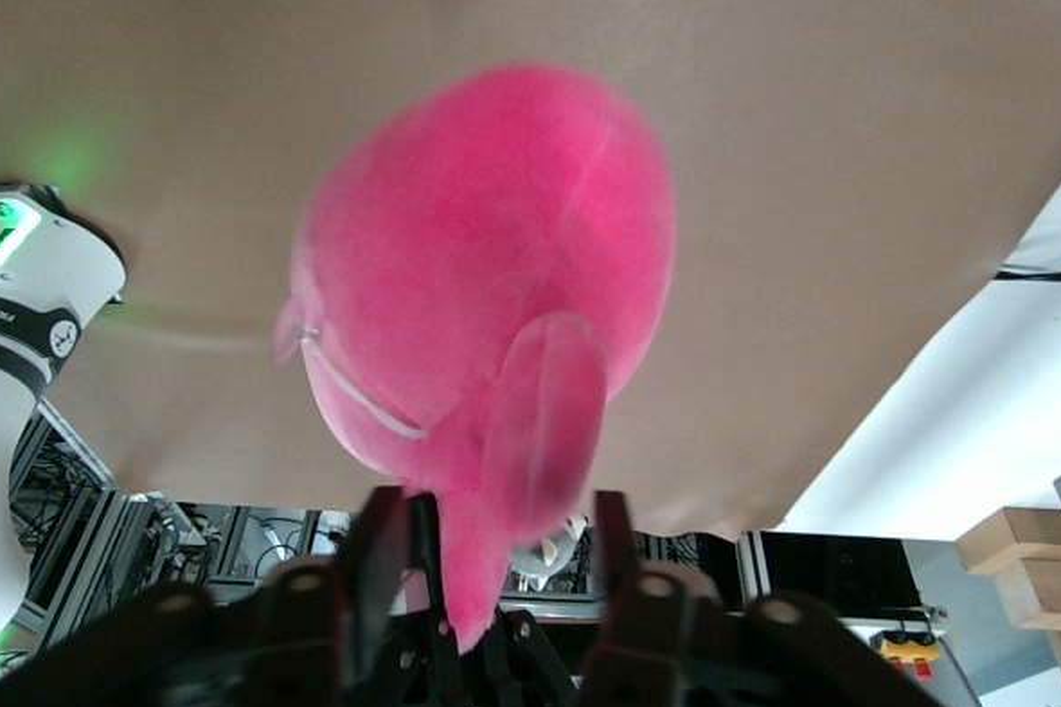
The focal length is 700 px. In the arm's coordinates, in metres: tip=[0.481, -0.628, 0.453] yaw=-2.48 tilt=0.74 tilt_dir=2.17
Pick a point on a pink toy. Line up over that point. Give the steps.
Pink toy: pixel (486, 249)
Spot straight below the gripper: (501, 509)
Error right in the image ≈ -0.008 m
Error up in the image ≈ 0.030 m
Image right, in the arm's axes = (cos(yaw), sin(yaw)) = (cos(-2.48), sin(-2.48)) = (-0.789, -0.614)
Image up, in the arm's axes = (-sin(yaw), cos(yaw)) = (0.614, -0.789)
Move = error right × image right + error up × image up = -0.008 × (-0.789, -0.614) + 0.030 × (0.614, -0.789) = (0.025, -0.019) m
Goal = tip + move = (0.481, -0.628) + (0.025, -0.019) = (0.506, -0.647) m
Length of the move = √(0.025² + (-0.019)²) = 0.031 m
Already lined up (within 0.02 m)? 0.031 ≥ 0.02, so no
